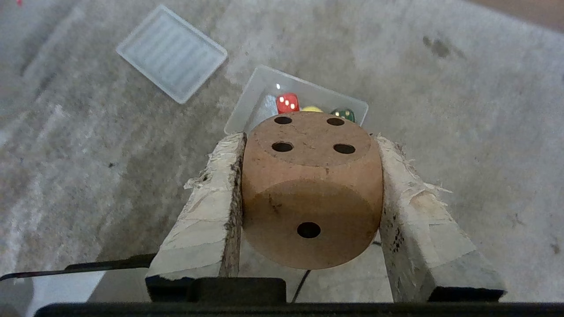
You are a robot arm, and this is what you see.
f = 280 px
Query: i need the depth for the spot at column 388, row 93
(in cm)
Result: 66.6 cm
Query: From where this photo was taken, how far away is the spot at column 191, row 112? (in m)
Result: 0.703 m
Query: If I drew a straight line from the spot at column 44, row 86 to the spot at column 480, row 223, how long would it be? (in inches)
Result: 44.2 in
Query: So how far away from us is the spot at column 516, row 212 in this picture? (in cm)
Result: 58.7 cm
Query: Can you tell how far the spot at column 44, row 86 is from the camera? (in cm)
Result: 76.4 cm
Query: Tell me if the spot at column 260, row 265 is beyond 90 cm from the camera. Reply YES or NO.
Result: NO
